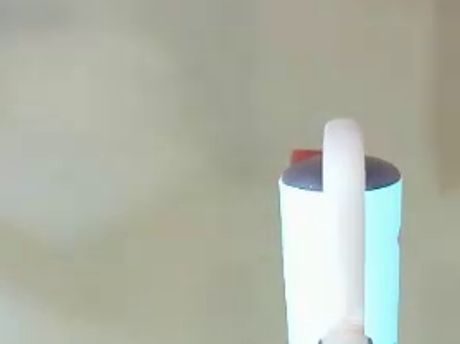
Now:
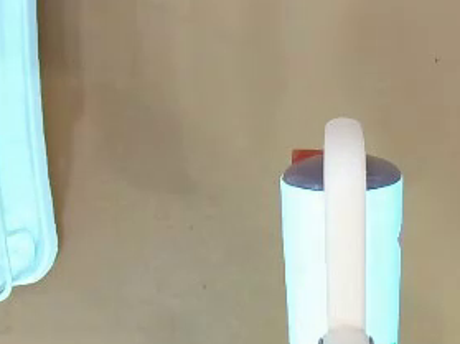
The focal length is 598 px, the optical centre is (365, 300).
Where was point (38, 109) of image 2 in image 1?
hidden
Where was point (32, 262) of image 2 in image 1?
hidden
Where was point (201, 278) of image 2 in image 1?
out of view
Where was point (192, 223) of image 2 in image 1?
out of view
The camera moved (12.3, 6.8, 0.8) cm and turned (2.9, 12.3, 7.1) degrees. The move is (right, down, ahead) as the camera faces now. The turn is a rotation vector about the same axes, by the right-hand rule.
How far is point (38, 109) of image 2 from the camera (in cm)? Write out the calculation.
In image 1: hidden, so can't triangulate
Depth ~ 36.0 cm
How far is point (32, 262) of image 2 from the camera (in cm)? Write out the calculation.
In image 1: hidden, so can't triangulate
Depth ~ 40.4 cm
